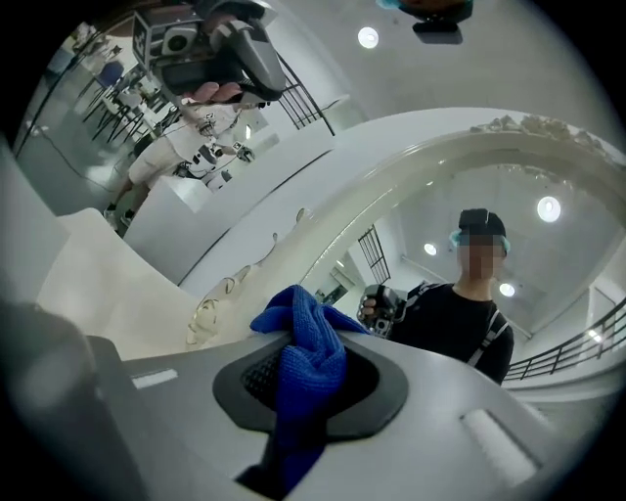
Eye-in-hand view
Input: Out of pixel x=243, y=349 and pixel x=305, y=280, which one is the farther away?
Output: pixel x=305, y=280
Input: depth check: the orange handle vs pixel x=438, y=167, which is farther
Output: no orange handle visible
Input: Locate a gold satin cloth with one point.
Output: not in view
